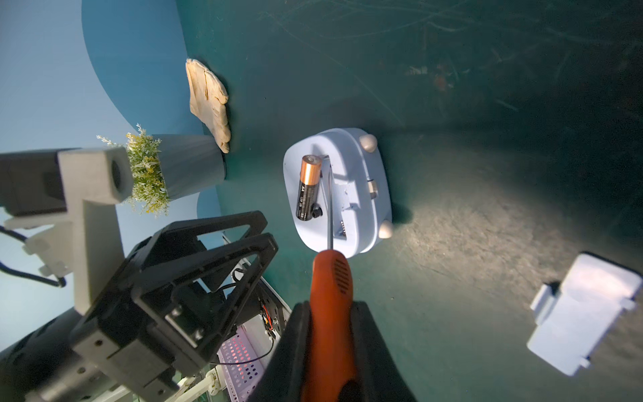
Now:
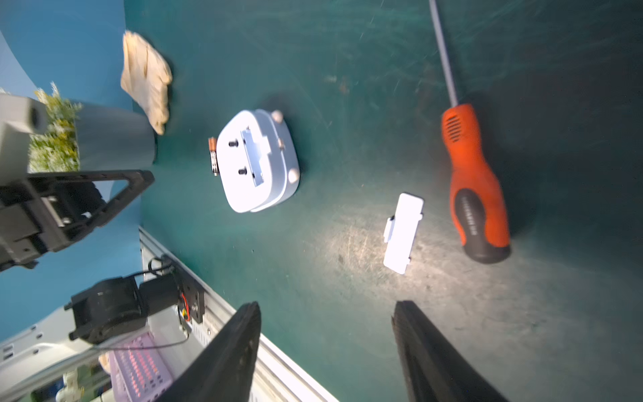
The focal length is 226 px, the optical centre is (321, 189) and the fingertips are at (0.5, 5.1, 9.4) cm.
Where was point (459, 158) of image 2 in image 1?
out of view
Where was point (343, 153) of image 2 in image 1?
[445, 178]
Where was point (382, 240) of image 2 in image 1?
[530, 317]
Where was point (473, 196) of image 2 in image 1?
out of view
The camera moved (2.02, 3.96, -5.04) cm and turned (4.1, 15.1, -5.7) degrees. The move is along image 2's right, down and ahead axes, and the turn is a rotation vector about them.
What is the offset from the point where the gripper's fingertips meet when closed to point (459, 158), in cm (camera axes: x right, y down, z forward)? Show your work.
Match in image 1: out of view, so can't triangulate
Estimated depth ≈ 13.2 cm
Right of the camera ≈ 8.1 cm
Down from the camera ≈ -1.6 cm
Offset = (right, down, depth) - fingertips = (8.1, -1.6, 13.2) - (0.5, 5.1, 9.4) = (7.6, -6.7, 3.8) cm
Between the fingers? no
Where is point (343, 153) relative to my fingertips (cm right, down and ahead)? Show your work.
Match in image 1: (445, 178)
Lens distortion: small
With the camera's turn undone = (445, 178) rotated by (-4.1, -15.1, 5.7) degrees = (376, 203)
Parallax in y = 203 - 153 = 50 px
Pixels from centre = 203 - 189 = 14 px
Depth = (focal length * move down - pixels from centre * move ahead) / parallax = (226 * 3.96 - 14 * (-5.04)) / 50 = (894.96 - (-70.56)) / 50 = 965.52 / 50 = 19.3 cm
Right of the camera ≈ 1.9 cm
Down from the camera ≈ -2.9 cm
Offset = (right, down, depth) - fingertips = (1.9, -2.9, 19.3) - (0.5, 5.1, 9.4) = (1.4, -8.0, 9.9) cm
Between the fingers? no
